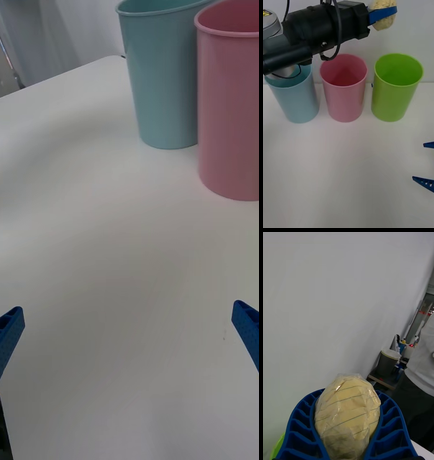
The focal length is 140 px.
The z-distance from the camera to the surface at [374, 347] is 117.5 cm.
The z-distance from the camera to the surface at [330, 240] is 30.4 cm.
distance from the surface at [374, 347] to the surface at [330, 240] is roughly 94.1 cm
Relative to the camera, the surface at [409, 349] is deeper than the surface at [299, 268] by 207.3 cm.
The depth of the surface at [373, 354] exceeds that of the surface at [286, 399] by 85.5 cm.
The distance between the lens and the surface at [293, 257] is 24.5 cm.
